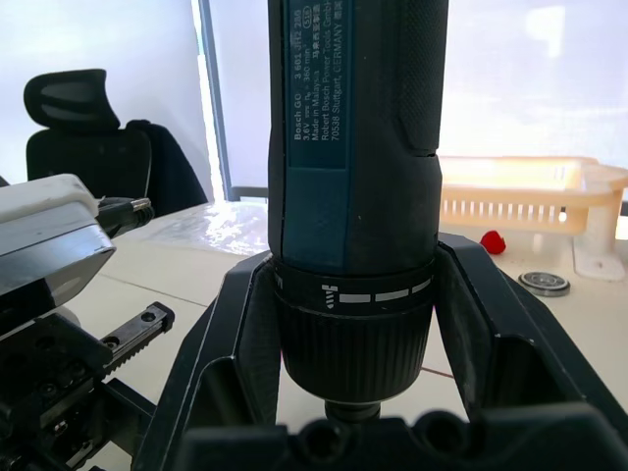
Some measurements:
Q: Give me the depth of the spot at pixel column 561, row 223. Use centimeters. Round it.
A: 40
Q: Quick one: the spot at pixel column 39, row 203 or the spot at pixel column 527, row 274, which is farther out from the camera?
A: spot at pixel column 527, row 274
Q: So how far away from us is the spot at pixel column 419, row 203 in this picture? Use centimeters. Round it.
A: 8
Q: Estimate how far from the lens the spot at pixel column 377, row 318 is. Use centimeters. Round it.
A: 8
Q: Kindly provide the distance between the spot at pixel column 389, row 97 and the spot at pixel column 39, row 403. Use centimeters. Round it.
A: 13
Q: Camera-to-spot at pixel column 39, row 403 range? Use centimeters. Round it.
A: 12
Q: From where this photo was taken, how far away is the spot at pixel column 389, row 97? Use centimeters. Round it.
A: 7
